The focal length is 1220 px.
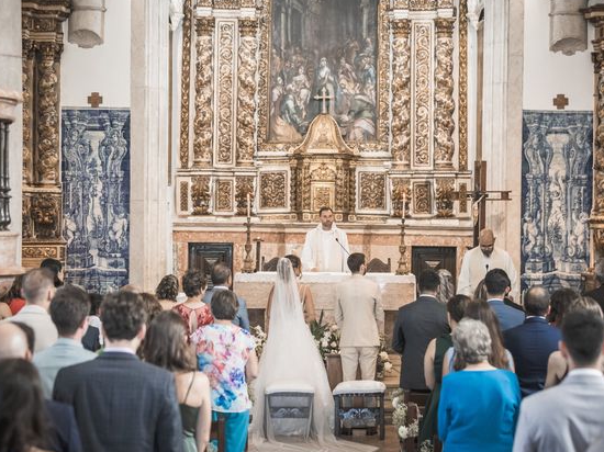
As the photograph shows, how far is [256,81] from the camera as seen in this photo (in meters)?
21.3

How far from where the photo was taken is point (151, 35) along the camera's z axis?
17.7 m

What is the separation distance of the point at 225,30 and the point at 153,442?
1664cm

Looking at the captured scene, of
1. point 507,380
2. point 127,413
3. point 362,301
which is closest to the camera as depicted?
point 127,413

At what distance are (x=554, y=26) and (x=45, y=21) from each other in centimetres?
711

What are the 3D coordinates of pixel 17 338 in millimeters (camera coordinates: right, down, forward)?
(-1107, 437, 4735)

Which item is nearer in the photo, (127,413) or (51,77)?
(127,413)

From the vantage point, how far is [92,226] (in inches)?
689

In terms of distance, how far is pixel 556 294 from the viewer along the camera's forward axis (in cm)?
785

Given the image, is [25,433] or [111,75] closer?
[25,433]

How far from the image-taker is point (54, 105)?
17249 millimetres

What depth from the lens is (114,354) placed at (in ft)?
16.7

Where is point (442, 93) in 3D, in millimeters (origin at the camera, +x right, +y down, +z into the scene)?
(2389, -2258, 20861)

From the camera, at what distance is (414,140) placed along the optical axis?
21.0 metres

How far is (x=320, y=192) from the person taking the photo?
67.8 ft

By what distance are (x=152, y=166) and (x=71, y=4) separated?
8.36 ft

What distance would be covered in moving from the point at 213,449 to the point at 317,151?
44.0ft

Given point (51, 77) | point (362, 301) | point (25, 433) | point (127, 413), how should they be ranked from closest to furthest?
point (25, 433), point (127, 413), point (362, 301), point (51, 77)

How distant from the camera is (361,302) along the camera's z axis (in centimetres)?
1159

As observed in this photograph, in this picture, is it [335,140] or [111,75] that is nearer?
[111,75]

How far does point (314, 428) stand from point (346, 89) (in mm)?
11172

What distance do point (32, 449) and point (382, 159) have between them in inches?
688

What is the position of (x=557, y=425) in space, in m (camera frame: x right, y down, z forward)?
(0.93, 0.72, 4.46)
